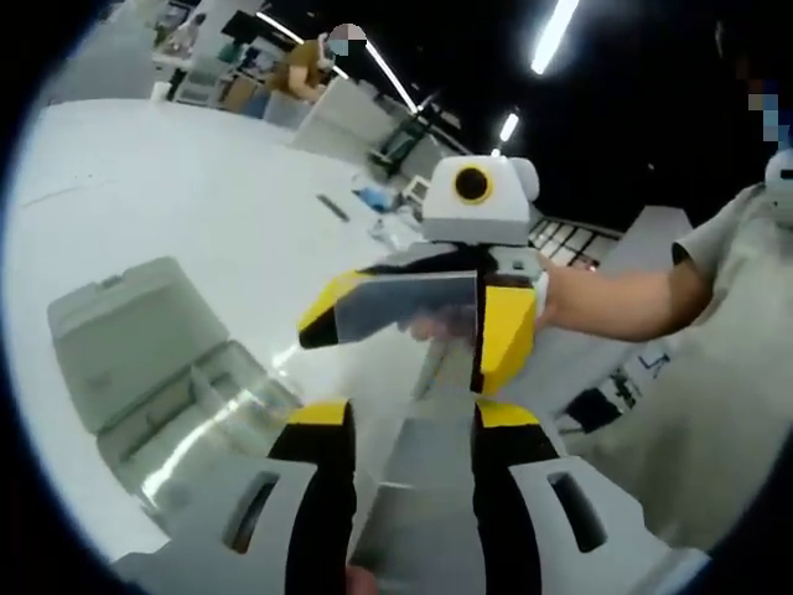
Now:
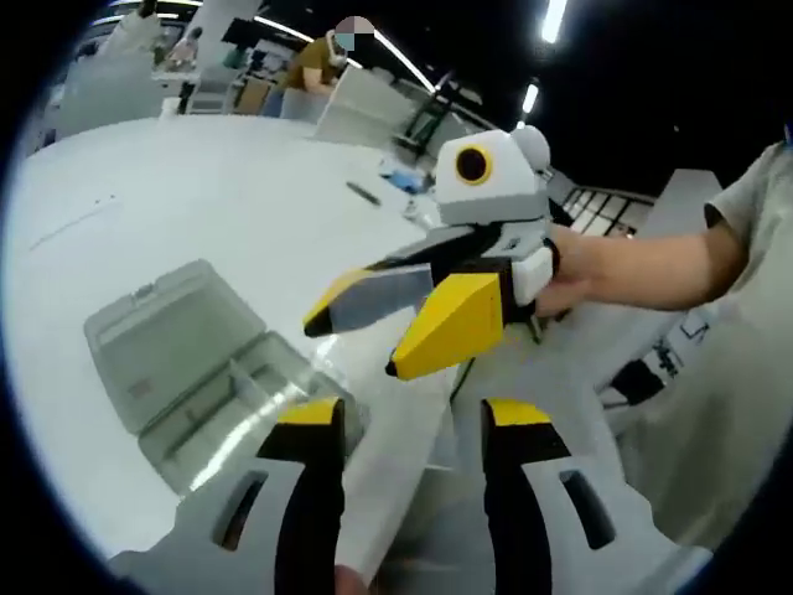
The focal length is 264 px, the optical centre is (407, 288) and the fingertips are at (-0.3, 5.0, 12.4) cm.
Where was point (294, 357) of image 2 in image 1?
[252, 366]
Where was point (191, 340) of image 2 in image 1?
[153, 339]
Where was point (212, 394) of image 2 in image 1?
[172, 398]
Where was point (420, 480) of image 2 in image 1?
[376, 497]
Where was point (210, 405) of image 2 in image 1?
[169, 410]
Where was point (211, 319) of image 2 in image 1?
[175, 320]
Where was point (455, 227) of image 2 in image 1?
[439, 244]
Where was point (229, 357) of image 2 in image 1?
[191, 362]
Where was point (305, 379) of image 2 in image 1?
[260, 388]
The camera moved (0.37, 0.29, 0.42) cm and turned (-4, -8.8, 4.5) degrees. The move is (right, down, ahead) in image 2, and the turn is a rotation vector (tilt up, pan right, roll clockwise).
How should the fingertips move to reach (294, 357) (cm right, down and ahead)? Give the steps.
Same point in image 1: (252, 366)
Lens distortion: too large to triangulate
Depth: about 20.8 cm
Right of the camera: about -9.8 cm
Down from the camera: about 5.9 cm
From the fingertips = (right, down, depth) - fingertips = (-9.8, 5.9, 20.8) - (-0.3, 5.0, 12.4) = (-9.5, 0.9, 8.4) cm
Is that point where the fingertips would close? no
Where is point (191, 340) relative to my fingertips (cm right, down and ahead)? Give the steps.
Same point in image 1: (153, 339)
Lens distortion: too large to triangulate
Depth: about 17.6 cm
Right of the camera: about -19.6 cm
Down from the camera: about 4.7 cm
From the fingertips = (right, down, depth) - fingertips = (-19.6, 4.7, 17.6) - (-0.3, 5.0, 12.4) = (-19.3, -0.3, 5.2) cm
Is that point where the fingertips would close? no
